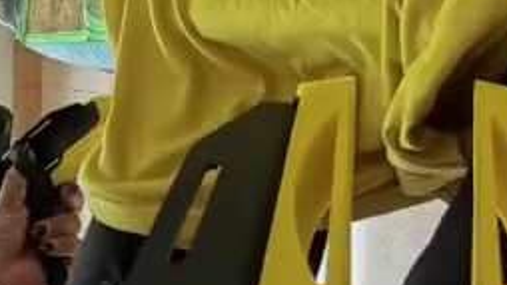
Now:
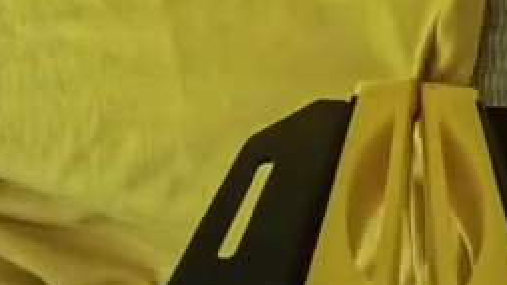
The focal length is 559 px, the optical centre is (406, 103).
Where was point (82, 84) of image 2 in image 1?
out of view
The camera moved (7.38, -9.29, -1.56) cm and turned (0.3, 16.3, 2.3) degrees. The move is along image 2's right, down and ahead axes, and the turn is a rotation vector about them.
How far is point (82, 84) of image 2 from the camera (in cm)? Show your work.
Match in image 1: out of view, so can't triangulate
Depth ≈ 26.7 cm
